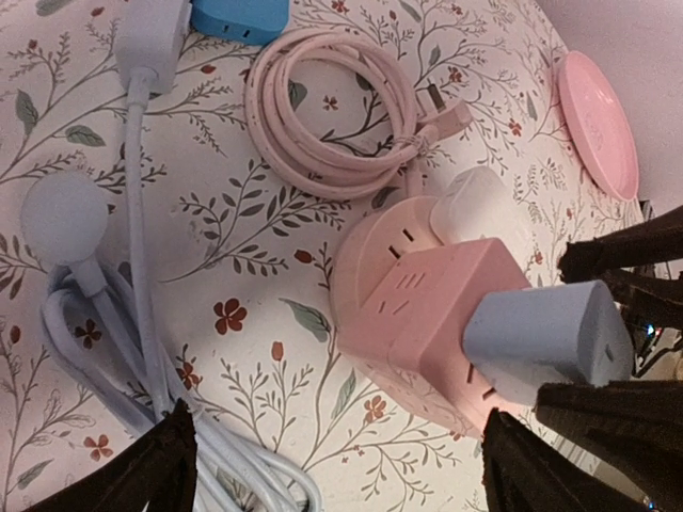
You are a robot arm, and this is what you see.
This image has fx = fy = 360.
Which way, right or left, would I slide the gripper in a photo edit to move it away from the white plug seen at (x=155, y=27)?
right

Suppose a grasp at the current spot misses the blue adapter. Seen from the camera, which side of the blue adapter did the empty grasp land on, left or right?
right

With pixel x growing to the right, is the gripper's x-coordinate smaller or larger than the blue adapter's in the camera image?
larger

